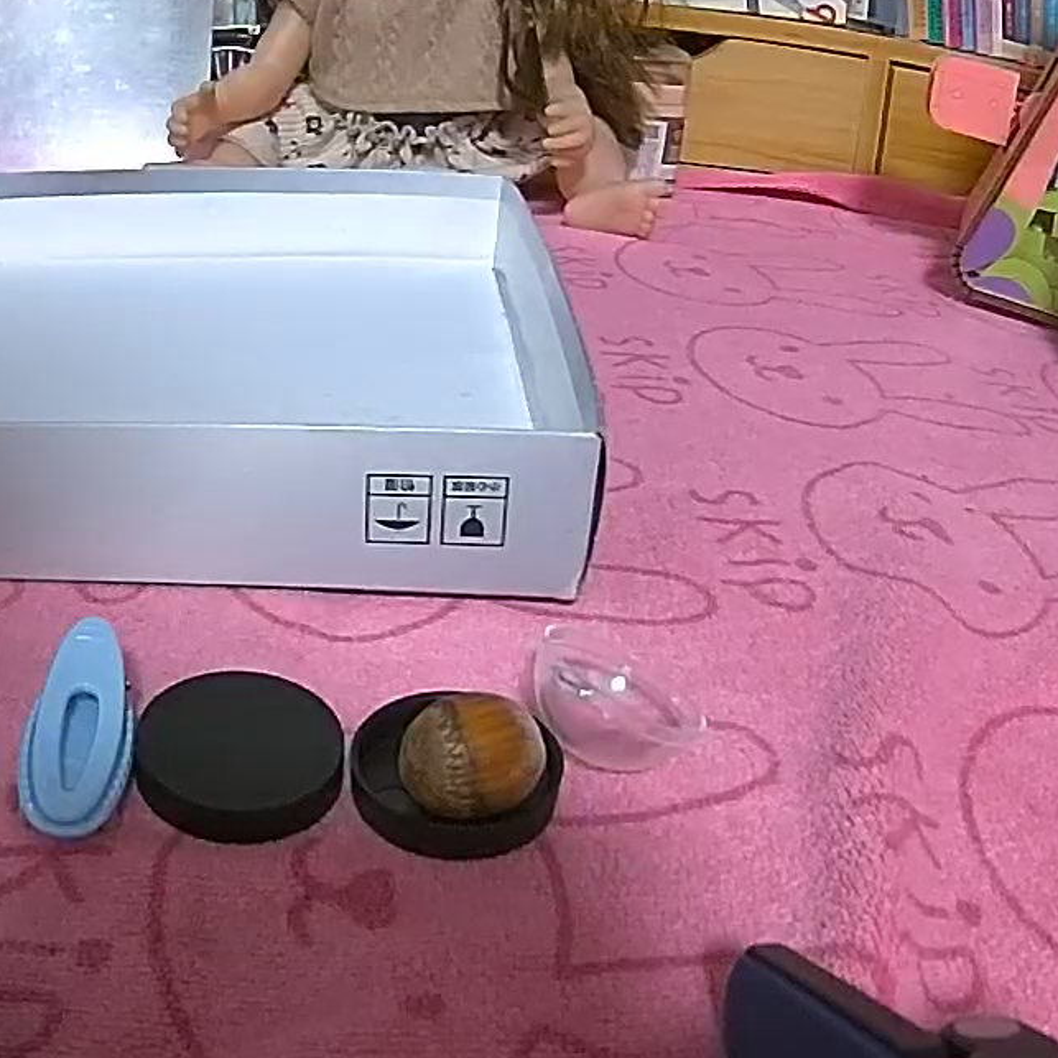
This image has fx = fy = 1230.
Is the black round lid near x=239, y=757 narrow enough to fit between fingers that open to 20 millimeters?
no
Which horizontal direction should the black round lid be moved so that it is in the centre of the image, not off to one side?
right
